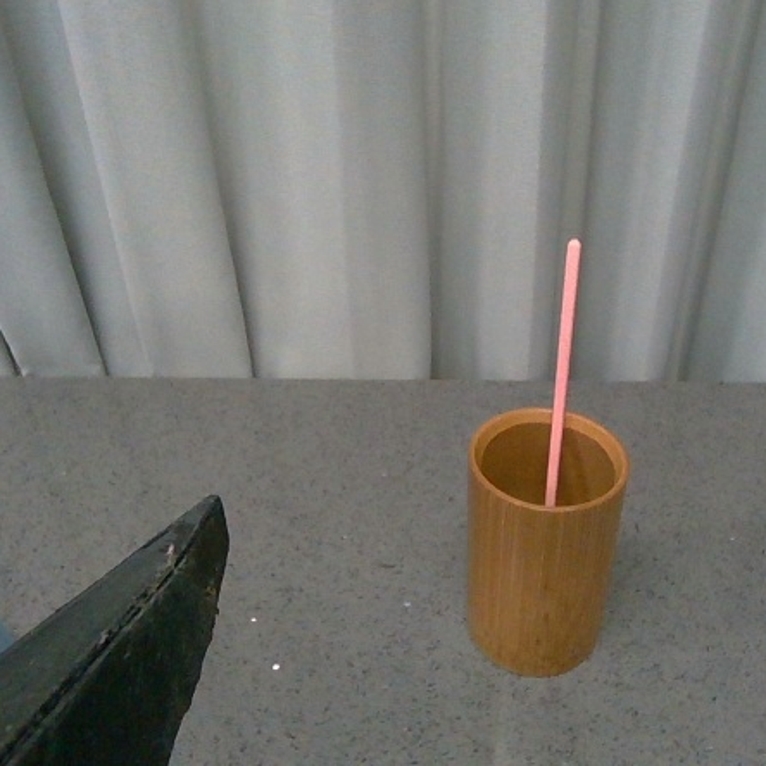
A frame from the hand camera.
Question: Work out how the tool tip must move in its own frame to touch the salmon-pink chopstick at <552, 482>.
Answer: Right 5.3cm; down 17.7cm; forward 21.7cm

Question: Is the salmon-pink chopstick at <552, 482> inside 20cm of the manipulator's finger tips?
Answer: No

